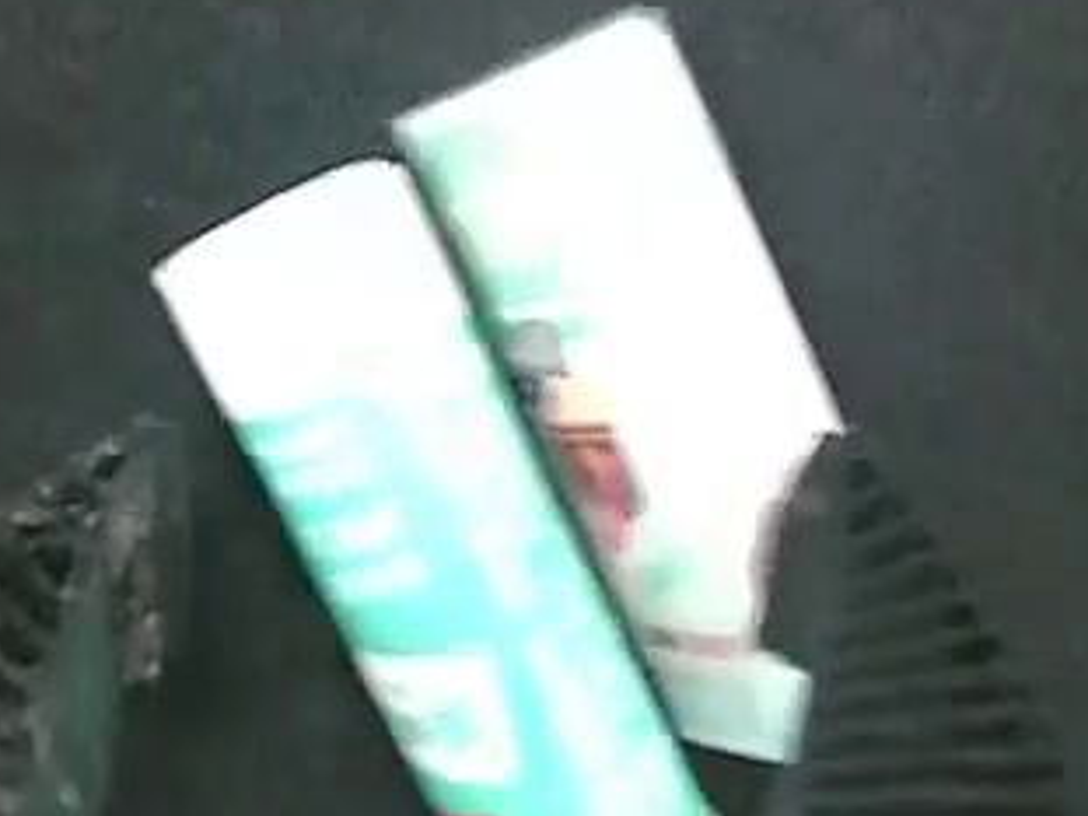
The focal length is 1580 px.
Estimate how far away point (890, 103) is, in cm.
15.6
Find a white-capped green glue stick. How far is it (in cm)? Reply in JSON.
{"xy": [316, 306], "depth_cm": 13.0}
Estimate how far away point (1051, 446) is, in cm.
16.1
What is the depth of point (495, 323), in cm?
14.7
